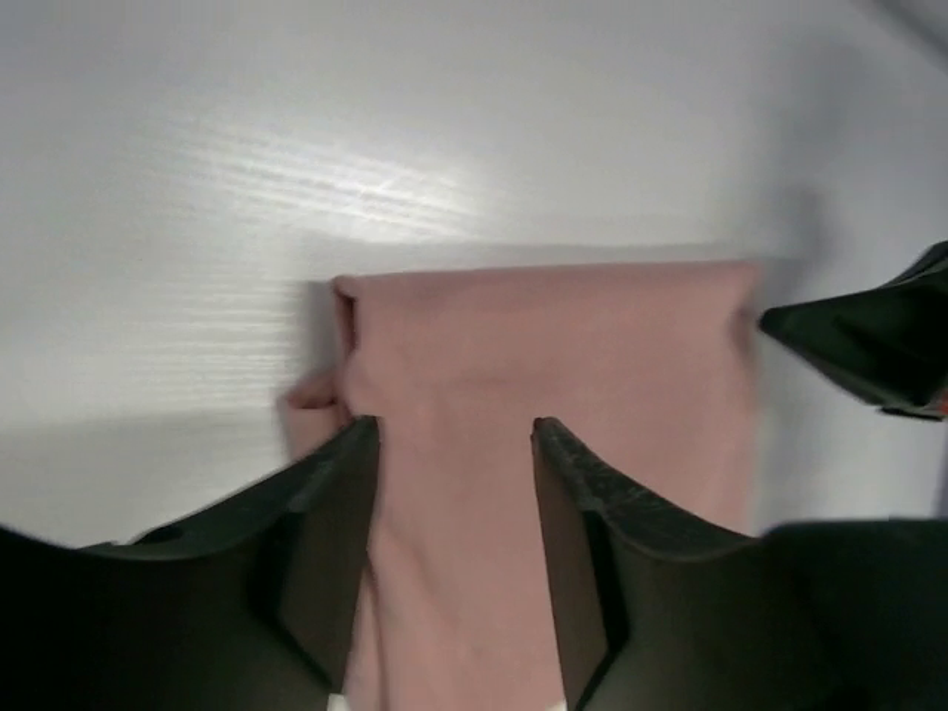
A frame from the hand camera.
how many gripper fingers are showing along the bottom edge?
two fingers
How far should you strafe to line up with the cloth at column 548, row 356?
38 millimetres to the right.
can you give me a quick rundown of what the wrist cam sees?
A folded piece of pink fabric is lying on a pale, slightly shiny surface. Dark gripper fingers reach in from the bottom, and another dark pointed object comes in from the right. The image is a bit blurry.
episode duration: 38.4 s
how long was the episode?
38.4 s
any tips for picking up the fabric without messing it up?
Pinch it gently at a folded edge and lift slowly so the layers stay together.
